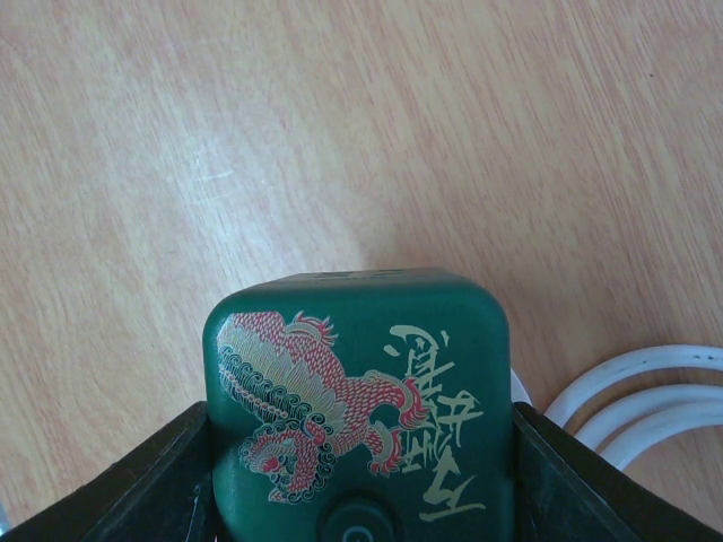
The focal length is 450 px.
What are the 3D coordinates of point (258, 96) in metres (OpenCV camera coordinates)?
(-0.038, -0.065, 0.169)

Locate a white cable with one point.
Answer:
(644, 395)

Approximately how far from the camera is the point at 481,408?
7.6 centimetres

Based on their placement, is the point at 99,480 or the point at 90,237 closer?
the point at 99,480

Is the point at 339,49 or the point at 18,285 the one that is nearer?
the point at 339,49

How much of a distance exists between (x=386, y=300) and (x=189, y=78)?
145 mm

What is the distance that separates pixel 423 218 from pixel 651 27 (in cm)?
9.2

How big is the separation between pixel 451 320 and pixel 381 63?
0.378 ft

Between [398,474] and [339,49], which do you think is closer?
[398,474]

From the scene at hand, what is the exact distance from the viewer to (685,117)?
5.45 inches

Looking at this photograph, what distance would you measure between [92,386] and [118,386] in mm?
14

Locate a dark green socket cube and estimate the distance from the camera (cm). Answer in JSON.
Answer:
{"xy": [362, 395], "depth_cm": 7.8}

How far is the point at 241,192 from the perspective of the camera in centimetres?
17.5

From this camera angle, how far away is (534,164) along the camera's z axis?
0.150 meters

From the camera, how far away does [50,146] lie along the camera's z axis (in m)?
0.192

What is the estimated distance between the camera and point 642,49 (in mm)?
139

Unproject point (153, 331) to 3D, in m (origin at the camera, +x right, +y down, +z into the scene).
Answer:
(-0.089, 0.028, 0.191)

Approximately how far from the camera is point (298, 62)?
0.164 metres

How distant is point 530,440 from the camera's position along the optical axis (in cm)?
7.8
